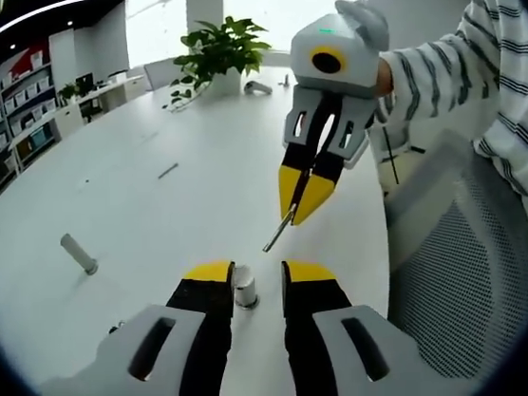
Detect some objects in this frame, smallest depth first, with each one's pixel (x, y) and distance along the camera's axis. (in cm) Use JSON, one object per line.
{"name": "white cylinder", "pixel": [246, 296], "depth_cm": 15.0}
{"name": "green potted plant", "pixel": [217, 57], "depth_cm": 69.6}

